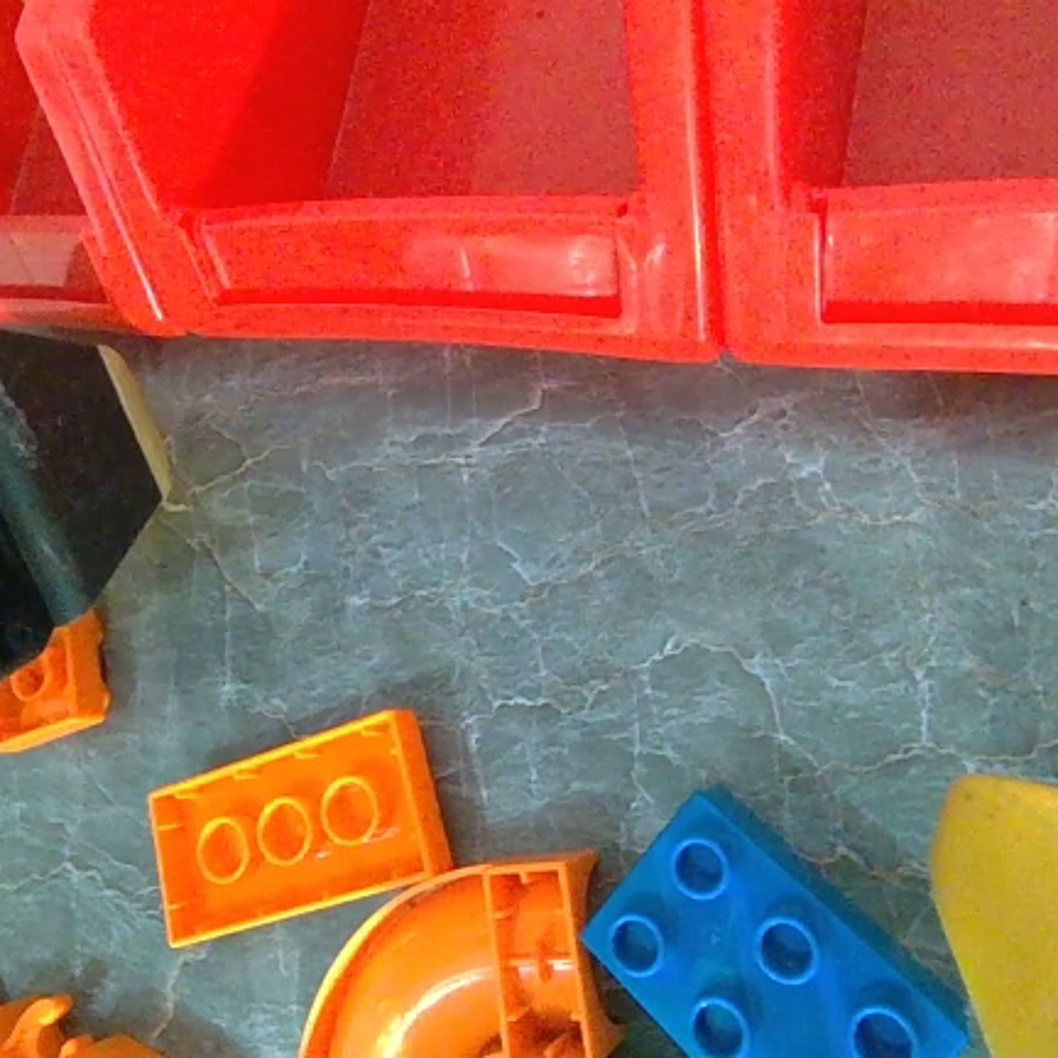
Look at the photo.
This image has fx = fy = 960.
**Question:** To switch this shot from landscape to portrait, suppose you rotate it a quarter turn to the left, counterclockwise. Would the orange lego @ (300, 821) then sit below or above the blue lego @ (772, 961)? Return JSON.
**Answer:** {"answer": "below"}

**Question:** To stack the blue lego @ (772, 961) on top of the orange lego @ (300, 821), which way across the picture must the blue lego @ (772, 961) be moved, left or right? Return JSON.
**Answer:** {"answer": "left"}

